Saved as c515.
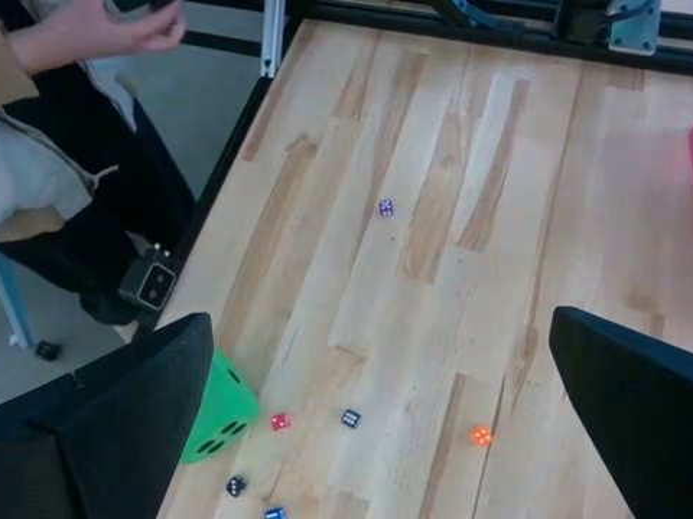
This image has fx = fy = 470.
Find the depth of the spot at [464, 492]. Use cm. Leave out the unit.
41.9
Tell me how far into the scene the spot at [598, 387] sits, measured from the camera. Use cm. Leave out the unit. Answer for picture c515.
9.1
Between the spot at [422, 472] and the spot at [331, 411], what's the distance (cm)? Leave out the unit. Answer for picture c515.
10.0
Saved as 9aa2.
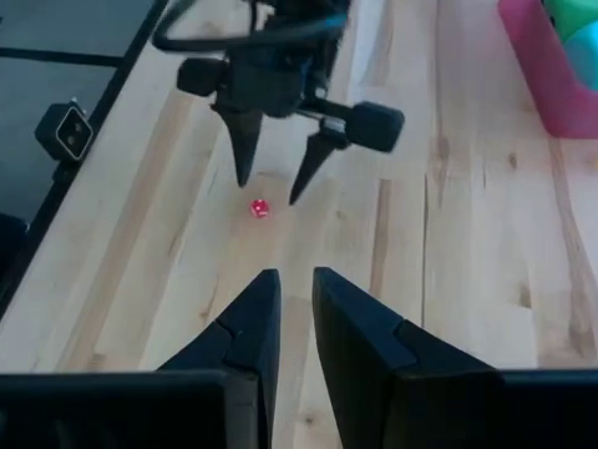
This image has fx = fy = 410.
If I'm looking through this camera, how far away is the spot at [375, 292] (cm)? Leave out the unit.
35.7
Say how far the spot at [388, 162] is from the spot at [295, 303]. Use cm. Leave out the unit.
17.7
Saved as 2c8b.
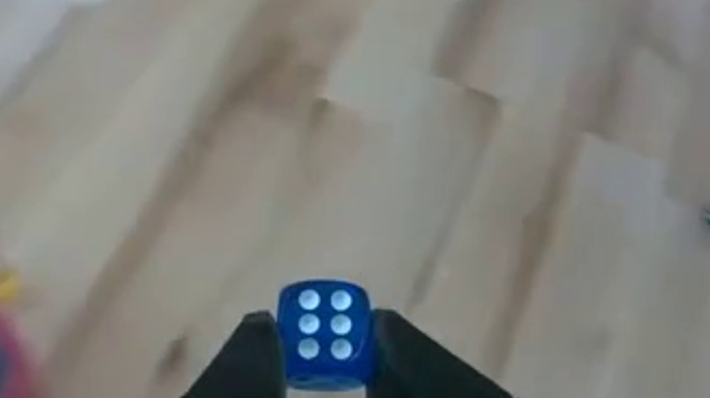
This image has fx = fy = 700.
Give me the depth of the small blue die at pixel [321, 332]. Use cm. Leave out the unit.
10.1
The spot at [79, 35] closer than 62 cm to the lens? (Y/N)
Y
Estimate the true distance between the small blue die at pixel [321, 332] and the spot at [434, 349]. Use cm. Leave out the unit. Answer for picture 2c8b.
1.7
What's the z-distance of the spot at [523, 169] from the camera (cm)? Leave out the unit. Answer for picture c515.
52.6
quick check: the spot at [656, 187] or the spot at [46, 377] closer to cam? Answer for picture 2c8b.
spot at [46, 377]
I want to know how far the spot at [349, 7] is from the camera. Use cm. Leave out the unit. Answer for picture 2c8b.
40.3
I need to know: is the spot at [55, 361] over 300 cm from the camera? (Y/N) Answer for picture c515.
N
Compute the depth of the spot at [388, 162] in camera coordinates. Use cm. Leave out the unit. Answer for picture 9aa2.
42.4
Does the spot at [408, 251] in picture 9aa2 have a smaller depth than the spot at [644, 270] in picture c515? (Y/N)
Y
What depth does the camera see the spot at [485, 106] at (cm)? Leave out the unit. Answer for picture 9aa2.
46.0
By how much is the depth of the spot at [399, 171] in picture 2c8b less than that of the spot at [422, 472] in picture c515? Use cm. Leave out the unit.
7.9
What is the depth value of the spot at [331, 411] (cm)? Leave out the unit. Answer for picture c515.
45.8
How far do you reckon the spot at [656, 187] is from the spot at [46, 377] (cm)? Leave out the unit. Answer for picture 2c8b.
30.1
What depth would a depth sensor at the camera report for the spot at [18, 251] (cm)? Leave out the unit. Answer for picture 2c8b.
29.8
